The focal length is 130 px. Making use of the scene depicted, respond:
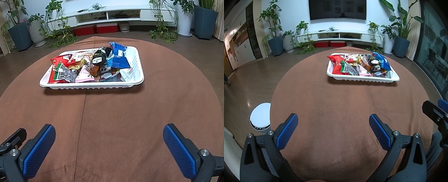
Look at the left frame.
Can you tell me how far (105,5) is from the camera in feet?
6.043

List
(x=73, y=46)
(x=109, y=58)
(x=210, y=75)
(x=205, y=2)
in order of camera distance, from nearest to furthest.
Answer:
1. (x=109, y=58)
2. (x=73, y=46)
3. (x=210, y=75)
4. (x=205, y=2)

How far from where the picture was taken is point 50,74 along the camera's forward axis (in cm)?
34.8

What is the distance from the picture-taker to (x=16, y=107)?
30.8 centimetres

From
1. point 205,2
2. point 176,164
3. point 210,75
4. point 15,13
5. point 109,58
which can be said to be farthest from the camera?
point 15,13

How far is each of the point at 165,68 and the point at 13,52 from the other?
3.048m

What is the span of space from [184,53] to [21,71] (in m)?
2.153

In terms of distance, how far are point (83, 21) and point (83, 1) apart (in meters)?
0.377

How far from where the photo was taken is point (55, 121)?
26.5 cm

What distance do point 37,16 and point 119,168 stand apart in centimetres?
243.9

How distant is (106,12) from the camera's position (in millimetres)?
1734

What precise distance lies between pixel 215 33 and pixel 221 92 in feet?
5.279

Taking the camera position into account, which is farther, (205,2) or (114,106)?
(205,2)

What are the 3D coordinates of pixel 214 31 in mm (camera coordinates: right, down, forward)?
(1891, -1073, 1675)

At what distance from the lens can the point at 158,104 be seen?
0.273 metres

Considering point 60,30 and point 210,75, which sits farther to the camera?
point 60,30

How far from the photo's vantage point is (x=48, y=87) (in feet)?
1.181

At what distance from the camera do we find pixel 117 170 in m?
0.179

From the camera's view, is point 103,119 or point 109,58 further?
point 109,58

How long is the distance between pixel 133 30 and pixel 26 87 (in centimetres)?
199.5

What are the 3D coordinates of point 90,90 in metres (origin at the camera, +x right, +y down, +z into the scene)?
(-0.055, 0.000, 0.330)

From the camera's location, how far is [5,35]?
190.6cm

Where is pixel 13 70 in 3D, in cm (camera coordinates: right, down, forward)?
(-148.8, -30.0, 156.0)
